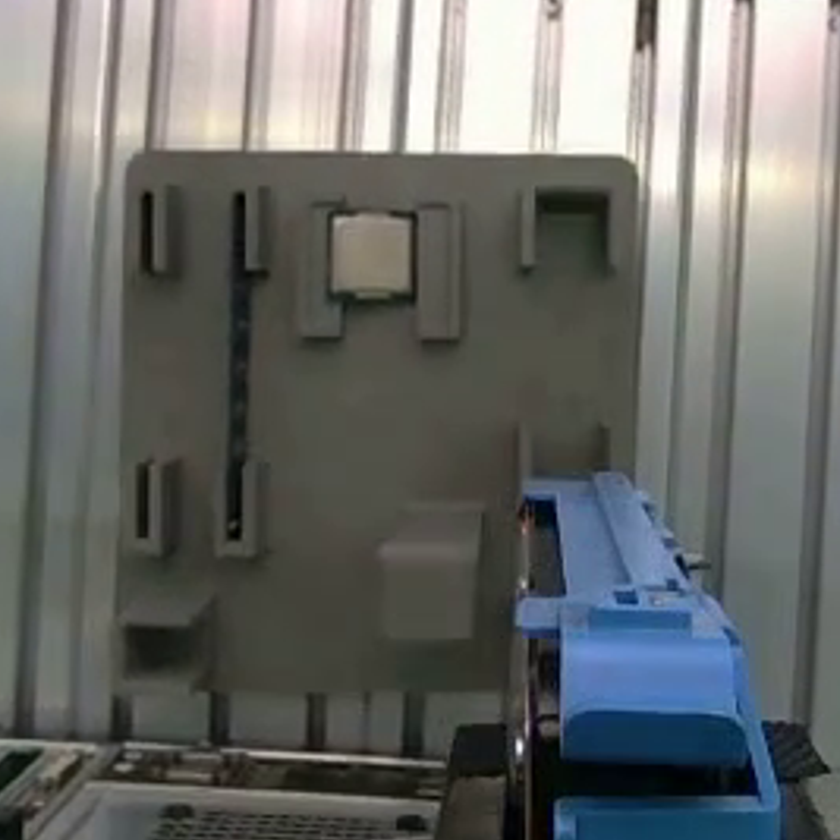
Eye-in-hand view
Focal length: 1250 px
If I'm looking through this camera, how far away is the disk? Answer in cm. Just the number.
12.4
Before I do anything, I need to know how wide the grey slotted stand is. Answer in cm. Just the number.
20.8
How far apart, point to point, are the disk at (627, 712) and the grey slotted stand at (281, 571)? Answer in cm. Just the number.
40.1
